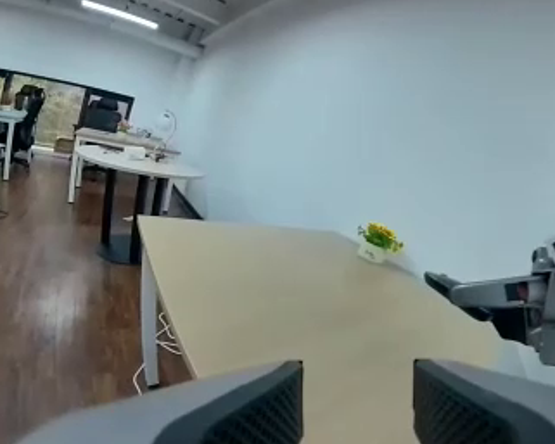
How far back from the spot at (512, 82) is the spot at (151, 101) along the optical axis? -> About 14 ft
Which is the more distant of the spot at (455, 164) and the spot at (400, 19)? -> The spot at (400, 19)
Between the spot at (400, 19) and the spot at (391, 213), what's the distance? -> About 4 ft
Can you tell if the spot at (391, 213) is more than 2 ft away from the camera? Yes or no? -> Yes
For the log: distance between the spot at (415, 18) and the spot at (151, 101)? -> About 17 ft
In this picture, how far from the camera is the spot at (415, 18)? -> About 4 ft
